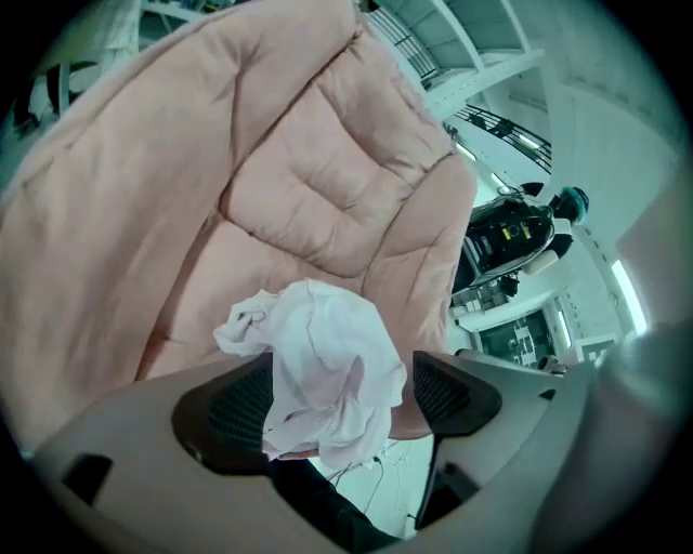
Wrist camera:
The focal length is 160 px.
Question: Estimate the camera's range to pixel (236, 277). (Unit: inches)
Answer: 9.1 inches.

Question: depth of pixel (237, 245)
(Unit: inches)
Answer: 9.8 inches.

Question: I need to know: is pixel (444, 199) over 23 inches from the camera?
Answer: No.

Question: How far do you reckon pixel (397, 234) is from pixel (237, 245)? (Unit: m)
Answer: 0.349 metres.

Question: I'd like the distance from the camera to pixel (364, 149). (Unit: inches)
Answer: 12.2 inches.

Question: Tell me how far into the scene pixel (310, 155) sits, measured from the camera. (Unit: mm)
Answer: 266 millimetres.

